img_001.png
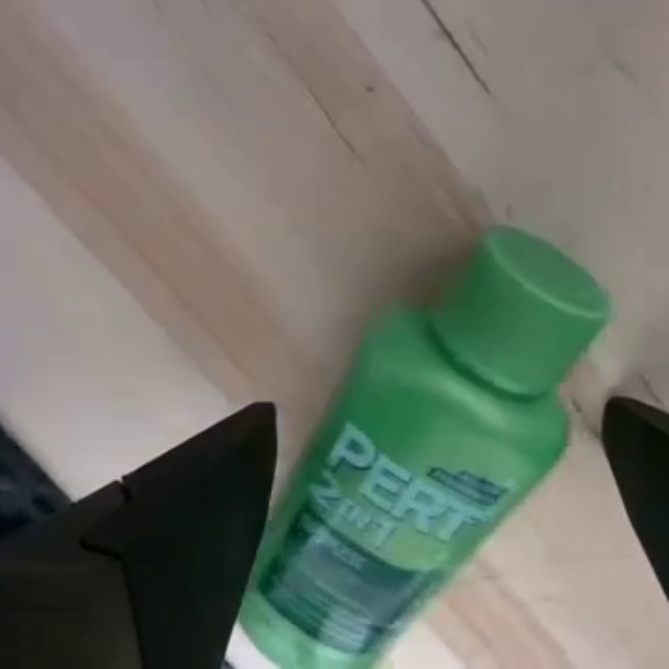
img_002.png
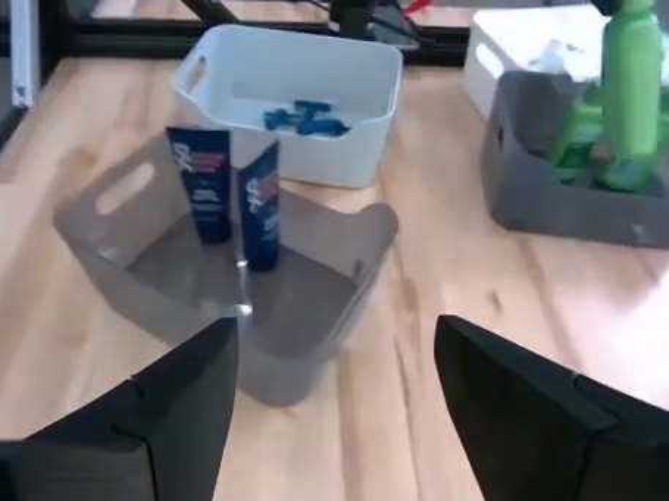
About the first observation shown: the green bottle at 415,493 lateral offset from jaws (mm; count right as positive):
-8
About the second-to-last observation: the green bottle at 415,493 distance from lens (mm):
88
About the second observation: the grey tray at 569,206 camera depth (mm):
386
